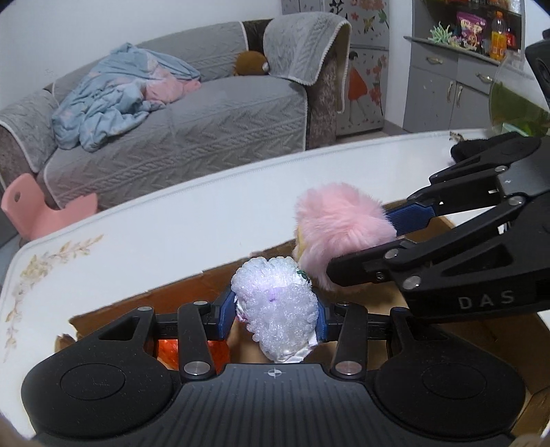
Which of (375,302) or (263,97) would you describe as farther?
(263,97)

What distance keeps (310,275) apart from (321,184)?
19.8 cm

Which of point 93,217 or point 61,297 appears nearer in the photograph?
point 61,297

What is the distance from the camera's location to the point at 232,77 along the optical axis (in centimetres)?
122.5

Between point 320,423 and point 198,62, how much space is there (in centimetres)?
158.0

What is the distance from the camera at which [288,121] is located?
1033 millimetres

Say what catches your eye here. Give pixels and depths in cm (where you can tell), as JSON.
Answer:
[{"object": "open brown cardboard box", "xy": [443, 220]}, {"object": "white desk", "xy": [172, 227], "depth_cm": 28.4}, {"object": "fluffy white-lilac pompom", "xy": [275, 306], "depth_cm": 12.5}]

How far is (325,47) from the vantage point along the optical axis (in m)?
0.853

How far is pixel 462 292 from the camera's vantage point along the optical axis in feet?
0.220

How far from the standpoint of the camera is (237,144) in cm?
100.6

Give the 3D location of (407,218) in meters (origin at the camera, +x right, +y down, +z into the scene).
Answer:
(0.084, -0.009, 0.148)

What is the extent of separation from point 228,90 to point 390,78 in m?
1.065

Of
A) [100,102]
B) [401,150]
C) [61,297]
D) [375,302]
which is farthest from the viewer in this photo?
[100,102]

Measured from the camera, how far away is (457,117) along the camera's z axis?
1.004 metres

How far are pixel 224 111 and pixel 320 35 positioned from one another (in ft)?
1.717

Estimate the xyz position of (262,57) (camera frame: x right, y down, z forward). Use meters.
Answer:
(-0.065, -0.956, 1.165)

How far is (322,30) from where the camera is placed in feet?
2.647

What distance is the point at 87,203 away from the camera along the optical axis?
80.6cm
